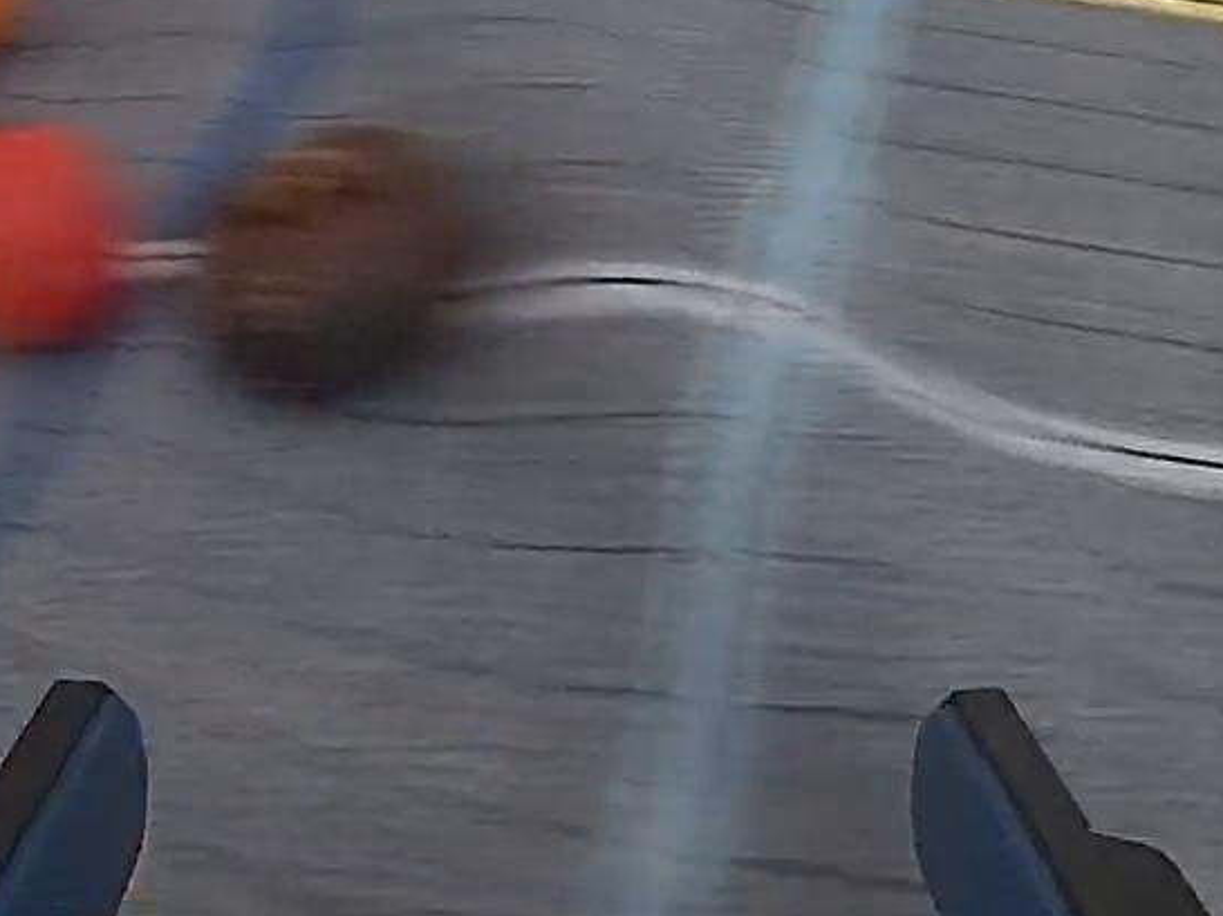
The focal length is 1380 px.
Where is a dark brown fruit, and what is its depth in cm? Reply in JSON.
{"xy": [334, 251], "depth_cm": 18.5}
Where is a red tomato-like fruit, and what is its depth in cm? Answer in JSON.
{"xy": [12, 222], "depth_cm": 19.5}
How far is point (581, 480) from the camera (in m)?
0.179
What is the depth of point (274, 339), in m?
0.184
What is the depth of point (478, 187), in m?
0.222
